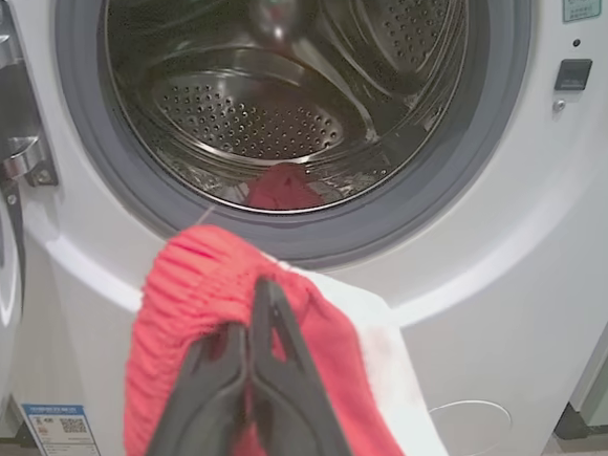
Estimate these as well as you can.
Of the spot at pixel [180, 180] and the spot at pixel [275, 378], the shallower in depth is the spot at pixel [275, 378].
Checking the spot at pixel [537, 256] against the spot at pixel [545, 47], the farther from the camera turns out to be the spot at pixel [537, 256].
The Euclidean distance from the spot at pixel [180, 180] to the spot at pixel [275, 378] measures 14.7 in.
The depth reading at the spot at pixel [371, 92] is 15.5 in.
